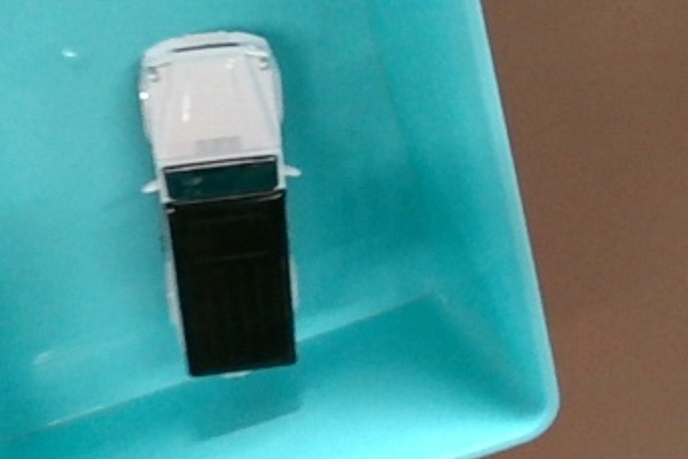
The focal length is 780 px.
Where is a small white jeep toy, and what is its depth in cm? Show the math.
Position in the image: (212, 83)
Edge pixels: (196, 34), (250, 368)
Size in the image = √((250 - 196)² + (368 - 34)²) = 338 px
True size ≈ 12.9 cm
Distance = focal length × true size / size in the image = 780 × 12.9 / 338 = 29.8 cm
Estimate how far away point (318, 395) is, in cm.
32.3
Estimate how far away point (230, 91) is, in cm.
28.0
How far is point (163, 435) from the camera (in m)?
0.334
